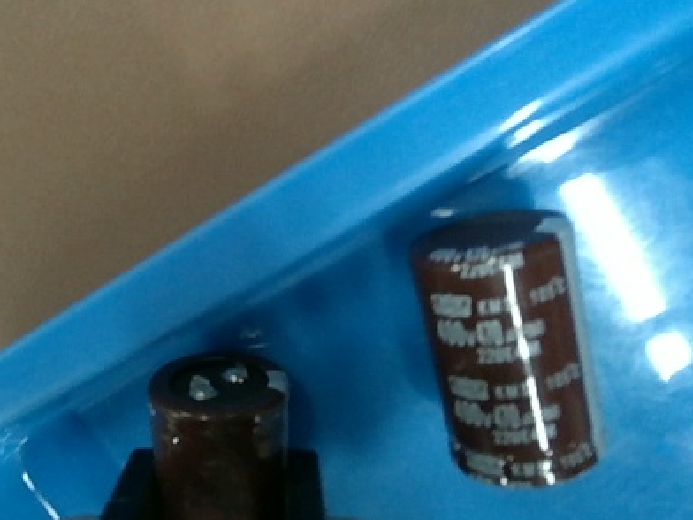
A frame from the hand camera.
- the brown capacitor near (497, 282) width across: 1.0 inches
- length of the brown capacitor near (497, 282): 2.0 inches
